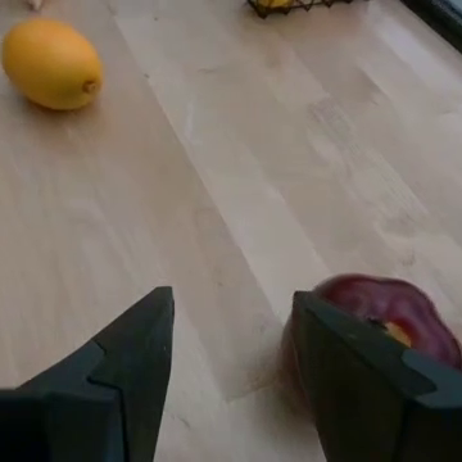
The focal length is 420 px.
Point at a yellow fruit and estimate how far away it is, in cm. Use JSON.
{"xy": [50, 62], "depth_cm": 27.6}
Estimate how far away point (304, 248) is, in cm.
26.7
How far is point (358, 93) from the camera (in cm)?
35.5
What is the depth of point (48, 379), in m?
0.060
